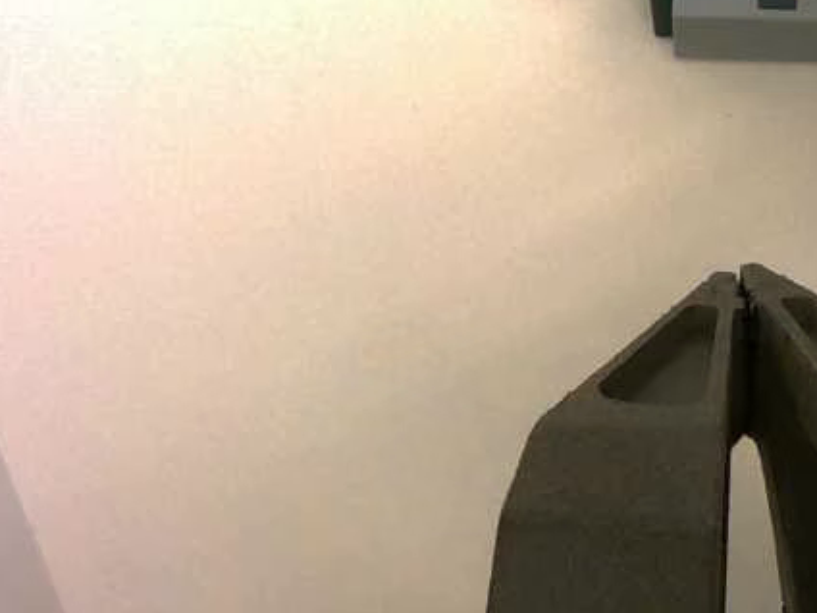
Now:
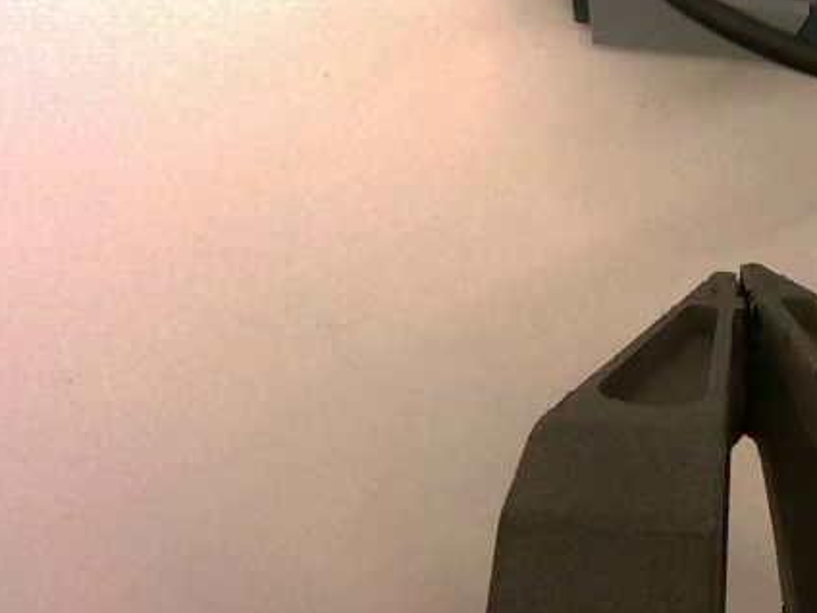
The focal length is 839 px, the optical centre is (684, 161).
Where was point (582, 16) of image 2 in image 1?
[665, 31]
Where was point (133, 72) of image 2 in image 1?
[232, 114]
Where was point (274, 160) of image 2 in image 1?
[372, 192]
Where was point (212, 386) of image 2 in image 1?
[334, 413]
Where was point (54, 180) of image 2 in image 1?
[170, 223]
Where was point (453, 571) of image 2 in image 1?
hidden
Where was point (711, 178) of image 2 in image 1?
[802, 184]
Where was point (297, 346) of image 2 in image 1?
[410, 371]
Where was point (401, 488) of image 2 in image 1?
hidden
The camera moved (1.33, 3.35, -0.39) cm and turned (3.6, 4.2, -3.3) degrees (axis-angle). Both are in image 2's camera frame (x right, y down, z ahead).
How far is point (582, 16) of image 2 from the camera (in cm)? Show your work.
Same point in image 1: (665, 31)
Lens distortion: small
With the camera's turn undone = (665, 31) rotated by (-3.6, -4.2, 3.3) degrees = (610, 81)
Parallax in y = 81 - 16 = 65 px
Pixels from centre = 81 - 161 = -80 px
Depth = (focal length * move down - pixels from centre * move ahead) / parallax = (839 * 3.35 - (-80) * (-0.39)) / 65 = (2810.65 - 31.2) / 65 = 2779.45 / 65 = 42.8 cm
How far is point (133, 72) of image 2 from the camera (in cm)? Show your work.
Same point in image 1: (232, 114)
Lens distortion: small
With the camera's turn undone = (232, 114) rotated by (-3.6, -4.2, 3.3) degrees = (153, 137)
Parallax in y = 137 - 72 = 65 px
Pixels from centre = 137 - 161 = -24 px
Depth = (focal length * move down - pixels from centre * move ahead) / parallax = (839 * 3.35 - (-24) * (-0.39)) / 65 = (2810.65 - 9.36) / 65 = 2801.29 / 65 = 43.1 cm
